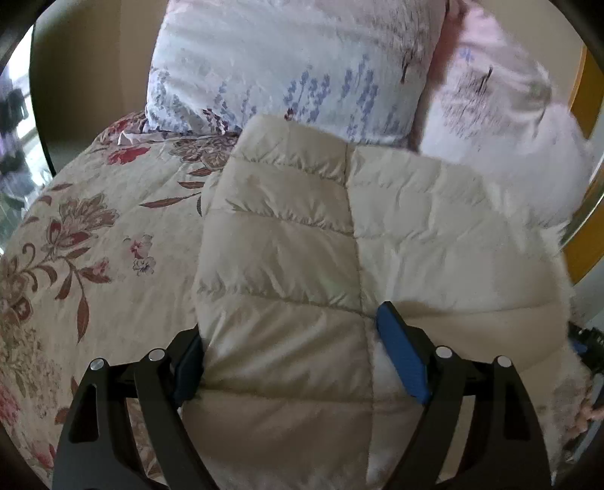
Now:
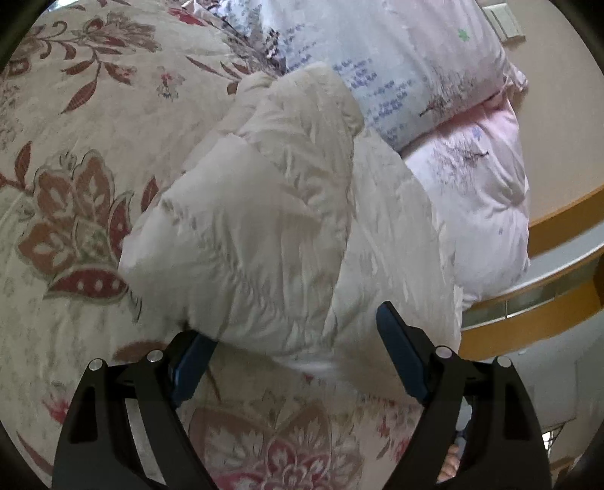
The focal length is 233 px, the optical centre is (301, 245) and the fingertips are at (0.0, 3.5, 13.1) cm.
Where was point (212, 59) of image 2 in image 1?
[169, 186]
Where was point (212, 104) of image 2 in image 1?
[190, 246]
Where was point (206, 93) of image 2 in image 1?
[179, 239]
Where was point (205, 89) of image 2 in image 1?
[177, 234]
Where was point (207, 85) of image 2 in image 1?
[176, 227]
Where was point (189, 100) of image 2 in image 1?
[167, 259]
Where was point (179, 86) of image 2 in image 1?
[150, 249]
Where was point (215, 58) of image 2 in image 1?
[171, 182]
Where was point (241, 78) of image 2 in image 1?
[206, 185]
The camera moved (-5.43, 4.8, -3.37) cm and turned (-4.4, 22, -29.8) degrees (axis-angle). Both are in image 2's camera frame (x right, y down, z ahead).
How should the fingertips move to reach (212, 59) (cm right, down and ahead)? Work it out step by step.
In image 1: (169, 186)
Lens distortion: too large to triangulate
Estimated depth ≈ 17.6 cm
Right of the camera ≈ -9.5 cm
Down from the camera ≈ -19.9 cm
From the fingertips = (right, down, depth) - fingertips = (-9.5, -19.9, 17.6) - (0.0, 3.5, 13.1) = (-9.5, -23.4, 4.5) cm
Would the fingertips close on that exact spot? no
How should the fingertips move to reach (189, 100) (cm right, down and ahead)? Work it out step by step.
In image 1: (167, 259)
Lens distortion: large, but it mostly cancels out here
With the camera's turn undone = (167, 259) rotated by (4.4, -22, 29.8) degrees = (29, 118)
Parallax in x = 29 - 189 = -160 px
Pixels from centre = 29 - 301 = -272 px
Depth = (focal length × move right - pixels from centre × move ahead) / parallax = (233 × (-5.43) - (-272) × (-3.37)) / (-160) = (-1265.19 - 916.64) / (-160) = -2181.83 / (-160) = 13.6 cm
Right of the camera ≈ -8.4 cm
Down from the camera ≈ -11.0 cm
From the fingertips = (right, down, depth) - fingertips = (-8.4, -11.0, 13.6) - (0.0, 3.5, 13.1) = (-8.4, -14.5, 0.5) cm
Would the fingertips close on that exact spot? no
